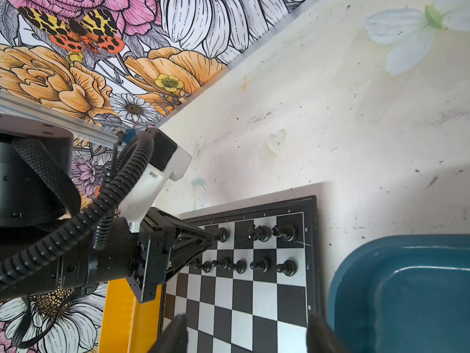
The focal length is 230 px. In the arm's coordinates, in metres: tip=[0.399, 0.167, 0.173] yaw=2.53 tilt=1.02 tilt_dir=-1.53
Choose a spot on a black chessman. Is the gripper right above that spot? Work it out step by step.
Black chessman: pixel (287, 232)
Spot straight below the gripper: (343, 301)
Offset right in the picture ≈ -0.064 m
Offset up in the picture ≈ 0.055 m
Picture right, in the arm's axes = (cos(yaw), sin(yaw)) = (cos(2.53), sin(2.53)) = (-0.819, 0.574)
Picture up, in the arm's axes = (-sin(yaw), cos(yaw)) = (-0.574, -0.819)
Move = offset right × picture right + offset up × picture up = -0.064 × (-0.819, 0.574) + 0.055 × (-0.574, -0.819) = (0.021, -0.082) m
Goal = tip + move = (0.399, 0.167) + (0.021, -0.082) = (0.420, 0.085) m
Length of the move = √(0.021² + (-0.082)²) = 0.085 m
Lined up (within 0.02 m)? 0.085 ≥ 0.02, so no
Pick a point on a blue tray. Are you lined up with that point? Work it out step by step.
Blue tray: pixel (453, 311)
Spot straight below the gripper: (343, 301)
Offset right in the picture ≈ 0.056 m
Offset up in the picture ≈ -0.007 m
Picture right, in the arm's axes = (cos(yaw), sin(yaw)) = (cos(2.53), sin(2.53)) = (-0.819, 0.574)
Picture up, in the arm's axes = (-sin(yaw), cos(yaw)) = (-0.574, -0.819)
Move = offset right × picture right + offset up × picture up = 0.056 × (-0.819, 0.574) + (-0.007) × (-0.574, -0.819) = (-0.042, 0.038) m
Goal = tip + move = (0.399, 0.167) + (-0.042, 0.038) = (0.357, 0.205) m
Length of the move = √((-0.042)² + 0.038²) = 0.057 m
Lined up (within 0.02 m)? 0.057 ≥ 0.02, so no
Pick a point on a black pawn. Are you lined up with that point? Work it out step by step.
Black pawn: pixel (287, 267)
Spot straight below the gripper: (343, 301)
Offset right in the picture ≈ -0.067 m
Offset up in the picture ≈ 0.022 m
Picture right, in the arm's axes = (cos(yaw), sin(yaw)) = (cos(2.53), sin(2.53)) = (-0.819, 0.574)
Picture up, in the arm's axes = (-sin(yaw), cos(yaw)) = (-0.574, -0.819)
Move = offset right × picture right + offset up × picture up = -0.067 × (-0.819, 0.574) + 0.022 × (-0.574, -0.819) = (0.042, -0.056) m
Goal = tip + move = (0.399, 0.167) + (0.042, -0.056) = (0.441, 0.111) m
Length of the move = √(0.042² + (-0.056)²) = 0.070 m
Lined up (within 0.02 m)? 0.070 ≥ 0.02, so no
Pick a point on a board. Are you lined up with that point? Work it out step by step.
Board: pixel (247, 313)
Spot straight below the gripper: (343, 301)
Offset right in the picture ≈ -0.136 m
Offset up in the picture ≈ -0.027 m
Picture right, in the arm's axes = (cos(yaw), sin(yaw)) = (cos(2.53), sin(2.53)) = (-0.819, 0.574)
Picture up, in the arm's axes = (-sin(yaw), cos(yaw)) = (-0.574, -0.819)
Move = offset right × picture right + offset up × picture up = -0.136 × (-0.819, 0.574) + (-0.027) × (-0.574, -0.819) = (0.127, -0.056) m
Goal = tip + move = (0.399, 0.167) + (0.127, -0.056) = (0.526, 0.111) m
Length of the move = √(0.127² + (-0.056)²) = 0.139 m
Lined up (within 0.02 m)? 0.139 ≥ 0.02, so no
